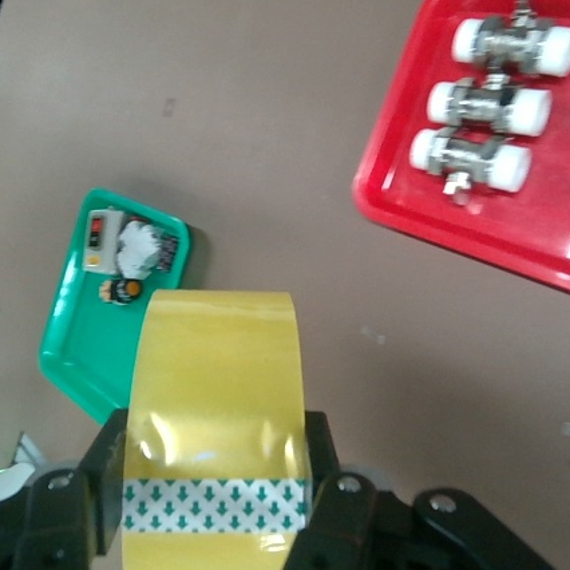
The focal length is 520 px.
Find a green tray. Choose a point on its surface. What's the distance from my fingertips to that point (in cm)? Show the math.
Where the fingertips would meet: at (222, 439), depth ≈ 16.4 cm
Green tray: at (87, 352), depth ≈ 86.2 cm
Forward = object depth − fingertip depth = 86.2 − 16.4 = 69.8 cm
Right of the fingertips ≈ -27.1 cm
Down from the fingertips ≈ 11.0 cm
Straight-line distance = √(forward² + right² + down²) = √(69.8² + (-27.1)² + 11.0²) = 75.7 cm
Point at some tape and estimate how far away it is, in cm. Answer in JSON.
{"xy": [216, 493], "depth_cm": 15.9}
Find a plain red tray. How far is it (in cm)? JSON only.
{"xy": [545, 234], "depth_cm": 47.9}
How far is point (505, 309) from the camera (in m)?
0.495
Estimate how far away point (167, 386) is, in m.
0.172
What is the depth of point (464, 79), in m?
0.506
